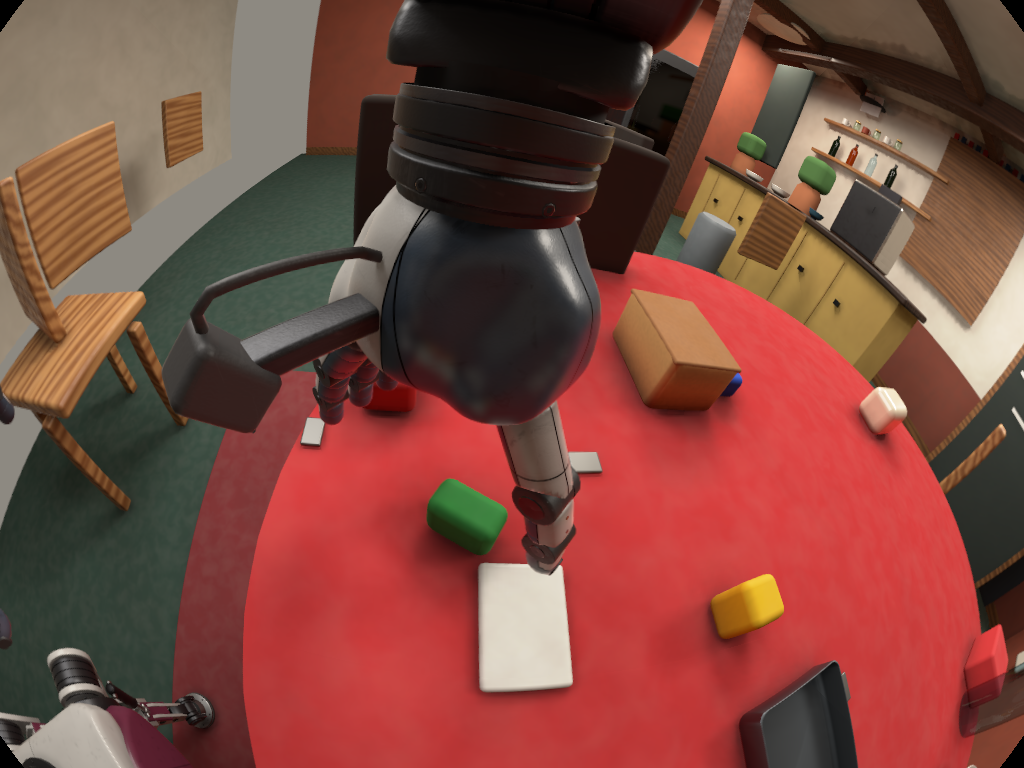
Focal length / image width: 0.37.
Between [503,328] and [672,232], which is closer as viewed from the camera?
[503,328]

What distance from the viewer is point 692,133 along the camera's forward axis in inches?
65.46

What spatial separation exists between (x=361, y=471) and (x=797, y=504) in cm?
46.2

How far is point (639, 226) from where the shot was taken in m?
0.548

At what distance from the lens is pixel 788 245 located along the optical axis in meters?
2.088

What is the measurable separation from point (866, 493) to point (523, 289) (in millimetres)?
644

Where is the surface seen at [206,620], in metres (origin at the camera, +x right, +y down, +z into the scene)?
(-0.791, 0.612, 0.598)

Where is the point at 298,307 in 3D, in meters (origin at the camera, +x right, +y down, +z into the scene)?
(-0.982, -0.352, 1.507)

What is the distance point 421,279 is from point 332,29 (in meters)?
4.675

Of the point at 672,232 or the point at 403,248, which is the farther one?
the point at 672,232

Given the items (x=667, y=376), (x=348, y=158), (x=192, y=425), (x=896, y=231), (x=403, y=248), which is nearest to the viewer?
(x=403, y=248)

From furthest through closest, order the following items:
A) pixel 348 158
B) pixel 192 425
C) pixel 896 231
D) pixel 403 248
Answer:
1. pixel 348 158
2. pixel 896 231
3. pixel 192 425
4. pixel 403 248

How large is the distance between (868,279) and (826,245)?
46.6 centimetres

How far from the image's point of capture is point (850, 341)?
1.829 meters

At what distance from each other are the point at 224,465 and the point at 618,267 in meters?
1.216

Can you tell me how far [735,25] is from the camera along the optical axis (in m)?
1.117

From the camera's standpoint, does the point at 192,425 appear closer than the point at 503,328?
No

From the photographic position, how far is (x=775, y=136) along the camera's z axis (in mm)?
2687

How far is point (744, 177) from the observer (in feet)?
8.736

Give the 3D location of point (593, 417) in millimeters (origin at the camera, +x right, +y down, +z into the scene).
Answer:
(80, 33, 360)

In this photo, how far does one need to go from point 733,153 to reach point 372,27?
15.401ft

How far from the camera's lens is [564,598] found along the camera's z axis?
0.224 m

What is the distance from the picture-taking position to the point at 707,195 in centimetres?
327.6
